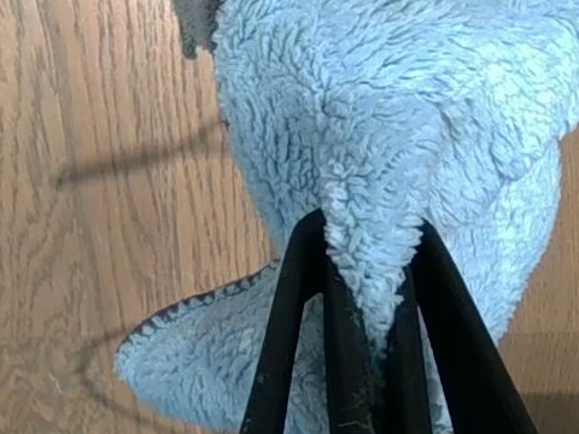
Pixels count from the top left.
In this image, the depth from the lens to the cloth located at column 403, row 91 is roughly 128 mm.
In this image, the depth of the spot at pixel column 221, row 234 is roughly 507 mm.
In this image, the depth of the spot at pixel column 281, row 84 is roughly 136 mm.
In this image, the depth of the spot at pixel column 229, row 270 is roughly 515 mm.
